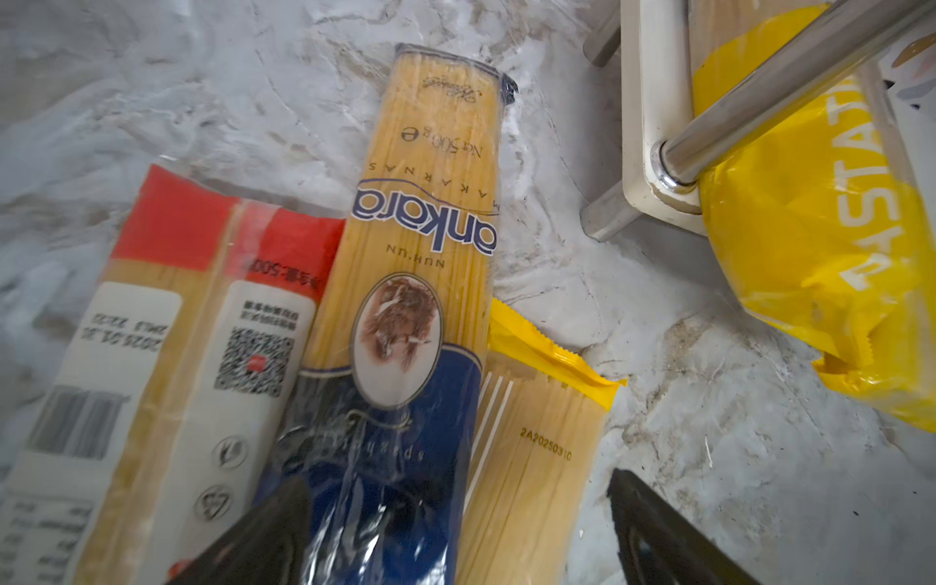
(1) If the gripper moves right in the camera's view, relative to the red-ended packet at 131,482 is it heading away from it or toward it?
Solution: Away from it.
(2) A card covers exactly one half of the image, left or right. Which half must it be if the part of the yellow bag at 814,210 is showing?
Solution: Left.
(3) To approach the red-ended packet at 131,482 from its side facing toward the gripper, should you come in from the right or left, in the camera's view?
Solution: Right.
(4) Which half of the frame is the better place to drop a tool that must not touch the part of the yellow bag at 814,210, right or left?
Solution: Left.
